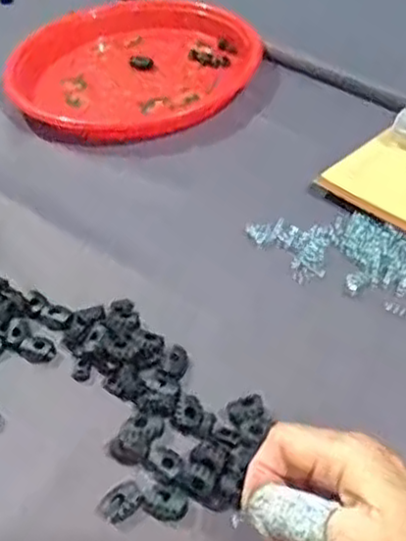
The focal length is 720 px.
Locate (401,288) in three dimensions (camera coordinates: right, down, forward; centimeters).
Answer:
(14.0, 1.3, 50.4)

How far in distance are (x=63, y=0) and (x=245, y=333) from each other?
0.61 meters

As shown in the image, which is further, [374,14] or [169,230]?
[374,14]

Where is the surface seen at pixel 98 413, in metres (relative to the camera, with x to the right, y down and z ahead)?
(-0.063, 0.086, 0.454)

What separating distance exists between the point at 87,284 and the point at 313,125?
295mm

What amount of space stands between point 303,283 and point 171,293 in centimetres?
9.5

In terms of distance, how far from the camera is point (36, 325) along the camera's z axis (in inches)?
19.97

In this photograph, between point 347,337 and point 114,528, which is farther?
point 347,337

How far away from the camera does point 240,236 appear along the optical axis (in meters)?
0.56

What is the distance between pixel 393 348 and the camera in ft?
1.54

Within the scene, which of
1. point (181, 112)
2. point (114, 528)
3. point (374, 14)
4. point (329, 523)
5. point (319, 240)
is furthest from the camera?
point (374, 14)

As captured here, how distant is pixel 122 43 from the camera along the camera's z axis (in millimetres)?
819

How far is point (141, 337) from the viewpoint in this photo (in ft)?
1.59

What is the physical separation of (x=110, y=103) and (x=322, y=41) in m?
0.68

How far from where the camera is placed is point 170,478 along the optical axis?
0.42 metres

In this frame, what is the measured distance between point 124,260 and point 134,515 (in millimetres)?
199

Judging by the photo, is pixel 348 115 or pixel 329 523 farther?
pixel 348 115

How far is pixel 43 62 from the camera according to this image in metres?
0.73

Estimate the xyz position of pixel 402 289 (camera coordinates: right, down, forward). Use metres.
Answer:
(0.140, 0.013, 0.503)

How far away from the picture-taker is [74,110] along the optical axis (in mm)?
714

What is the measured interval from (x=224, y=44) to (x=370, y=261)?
0.36 m

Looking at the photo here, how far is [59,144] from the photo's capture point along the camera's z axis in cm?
66.2

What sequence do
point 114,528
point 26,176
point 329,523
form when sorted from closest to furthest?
point 329,523
point 114,528
point 26,176
